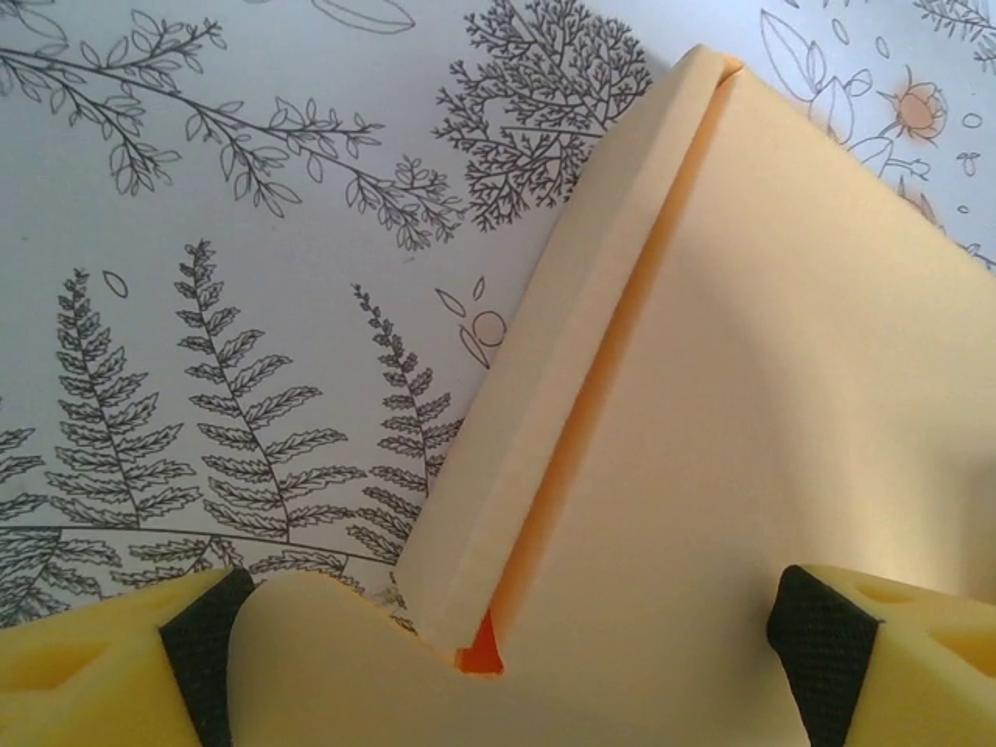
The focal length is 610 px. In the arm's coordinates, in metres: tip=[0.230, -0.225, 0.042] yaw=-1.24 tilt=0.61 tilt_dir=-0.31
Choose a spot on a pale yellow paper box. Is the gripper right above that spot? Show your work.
Pale yellow paper box: pixel (738, 388)
Where the gripper would land: (514, 596)
Error right in the image ≈ 0.036 m
Error up in the image ≈ 0.032 m
Image right, in the arm's axes = (cos(yaw), sin(yaw)) = (cos(-1.24), sin(-1.24)) = (0.325, -0.946)
Image up, in the arm's axes = (-sin(yaw), cos(yaw)) = (0.946, 0.325)
Move = error right × image right + error up × image up = 0.036 × (0.325, -0.946) + 0.032 × (0.946, 0.325) = (0.042, -0.024) m
Target = tip + move = (0.230, -0.225) + (0.042, -0.024) = (0.272, -0.249) m
Length of the move = √(0.042² + (-0.024)²) = 0.048 m
Lined up (within 0.02 m)? 0.048 ≥ 0.02, so no
